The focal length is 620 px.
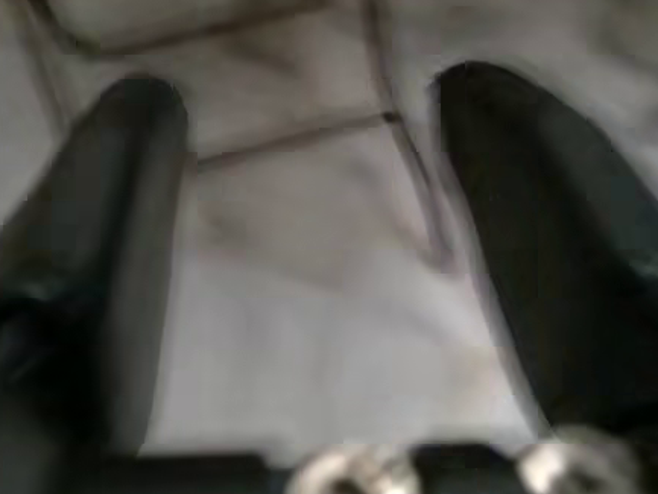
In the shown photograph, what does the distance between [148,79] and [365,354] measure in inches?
30.11

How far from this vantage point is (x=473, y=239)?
0.300 ft

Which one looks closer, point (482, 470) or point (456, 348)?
point (482, 470)

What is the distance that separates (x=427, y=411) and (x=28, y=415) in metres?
0.772

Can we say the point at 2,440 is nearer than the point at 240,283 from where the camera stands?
Yes

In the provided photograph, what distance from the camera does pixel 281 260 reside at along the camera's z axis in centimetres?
89.7

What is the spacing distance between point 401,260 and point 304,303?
0.155 metres

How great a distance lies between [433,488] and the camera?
56 millimetres

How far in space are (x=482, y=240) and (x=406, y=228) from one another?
844mm

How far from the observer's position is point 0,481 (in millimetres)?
61

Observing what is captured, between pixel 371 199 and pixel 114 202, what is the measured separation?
0.890 meters

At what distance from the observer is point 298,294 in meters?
0.873

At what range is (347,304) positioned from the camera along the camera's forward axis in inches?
34.09

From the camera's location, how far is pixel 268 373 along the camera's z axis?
817mm

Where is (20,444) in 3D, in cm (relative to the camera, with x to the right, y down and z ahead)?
(-3.3, 2.1, 6.5)

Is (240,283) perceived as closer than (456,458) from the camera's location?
No

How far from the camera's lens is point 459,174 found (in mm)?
93

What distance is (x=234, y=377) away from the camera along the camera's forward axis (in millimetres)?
814

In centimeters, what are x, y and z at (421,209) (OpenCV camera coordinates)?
(13.9, -5.9, 94.3)

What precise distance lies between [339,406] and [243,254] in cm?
25.7

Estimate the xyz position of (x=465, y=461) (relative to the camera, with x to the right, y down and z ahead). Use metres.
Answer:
(0.012, 0.020, 0.059)
